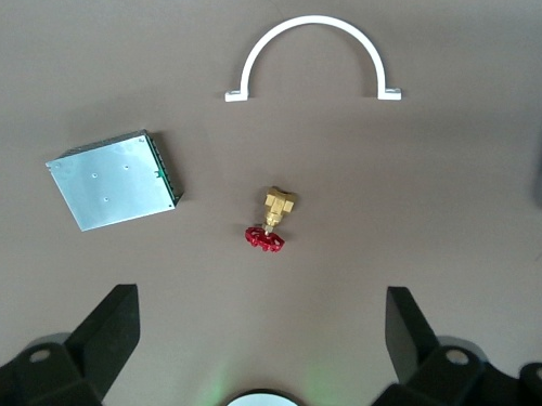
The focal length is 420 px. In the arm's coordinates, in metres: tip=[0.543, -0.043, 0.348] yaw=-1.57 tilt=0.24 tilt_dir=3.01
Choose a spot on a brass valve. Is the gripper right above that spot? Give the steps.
Brass valve: at (272, 220)
Where the gripper would land: (288, 108)
Offset right in the picture ~ -0.021 m
Offset up in the picture ~ -0.137 m
Picture right, in the arm's axes = (cos(yaw), sin(yaw)) = (cos(-1.57), sin(-1.57)) = (0.001, -1.000)
Picture up, in the arm's axes = (-sin(yaw), cos(yaw)) = (1.000, 0.001)
Move = offset right * picture right + offset up * picture up = -0.021 * (0.001, -1.000) + (-0.137) * (1.000, 0.001) = (-0.137, 0.021) m
New position = tip + move = (0.543, -0.043) + (-0.137, 0.021) = (0.406, -0.022) m
Distance to move = sqrt((-0.137)**2 + 0.021**2) = 0.139 m
Lined up (within 0.02 m)? 0.139 >= 0.02, so no
